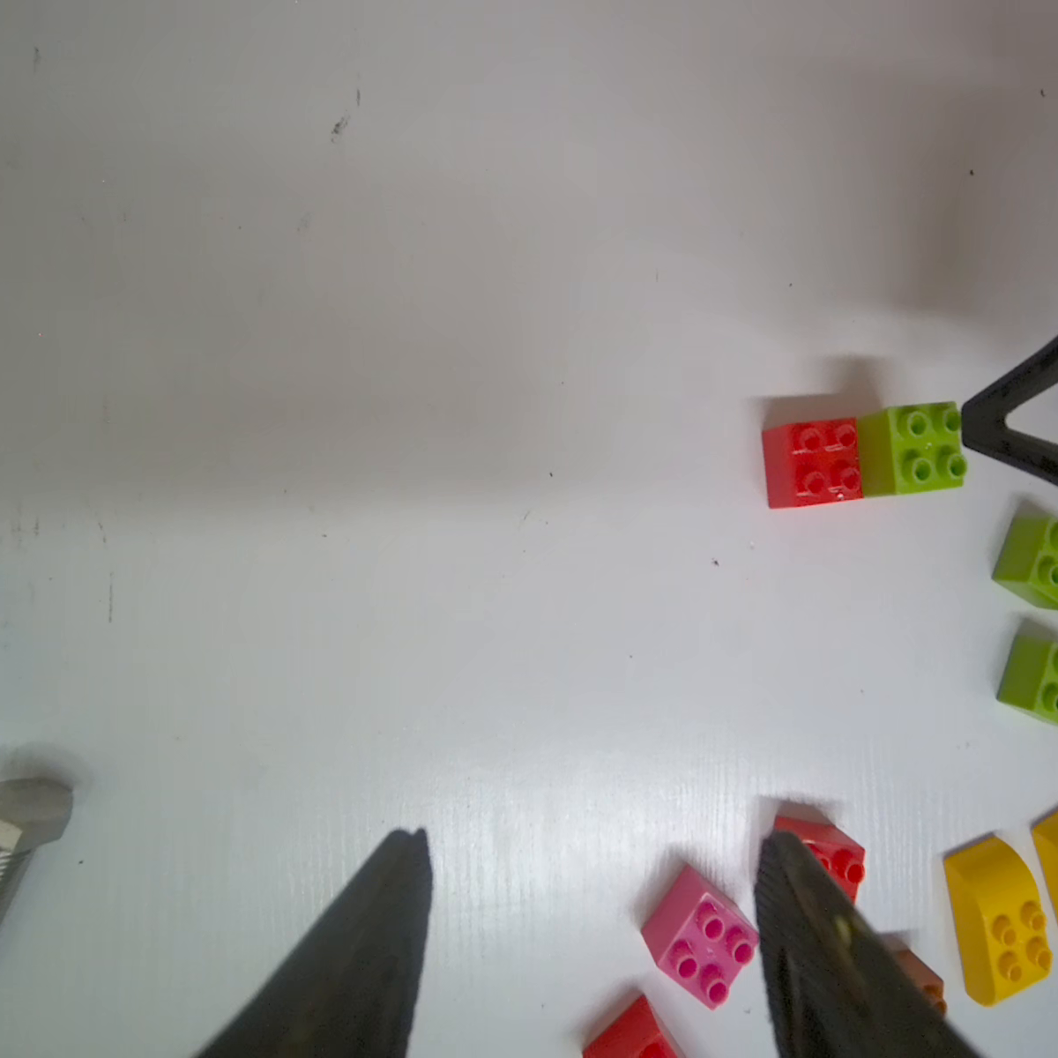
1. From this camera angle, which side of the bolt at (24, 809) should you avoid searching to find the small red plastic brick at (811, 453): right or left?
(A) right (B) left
(B)
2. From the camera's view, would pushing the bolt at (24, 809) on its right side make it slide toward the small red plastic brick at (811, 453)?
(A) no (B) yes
(A)
